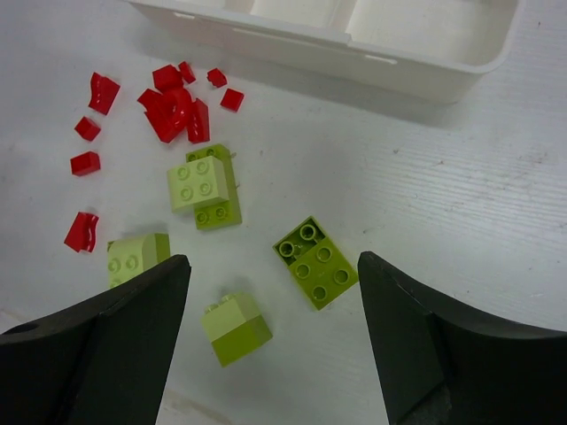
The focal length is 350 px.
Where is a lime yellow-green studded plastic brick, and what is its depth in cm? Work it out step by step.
Pixel: (320, 269)
Opposite edges: (292, 232), (339, 295)
Apparent span = √((339 − 292)² + (295 − 232)²) = 79 px
True span ≈ 4.7 cm
Depth = focal length × true span ÷ apparent span = 350 × 4.7 ÷ 79 = 20.8 cm
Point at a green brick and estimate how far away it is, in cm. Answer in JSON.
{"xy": [211, 217], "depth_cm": 26.9}
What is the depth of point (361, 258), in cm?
14.6
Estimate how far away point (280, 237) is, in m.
0.273
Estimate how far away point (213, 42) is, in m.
0.293
